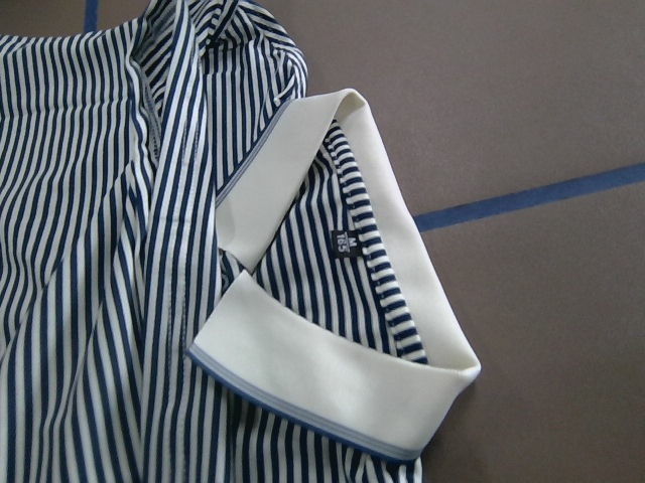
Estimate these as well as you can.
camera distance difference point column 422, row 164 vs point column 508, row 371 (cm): 5
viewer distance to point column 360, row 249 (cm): 22
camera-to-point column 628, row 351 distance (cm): 20
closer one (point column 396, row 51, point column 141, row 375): point column 141, row 375
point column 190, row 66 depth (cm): 28
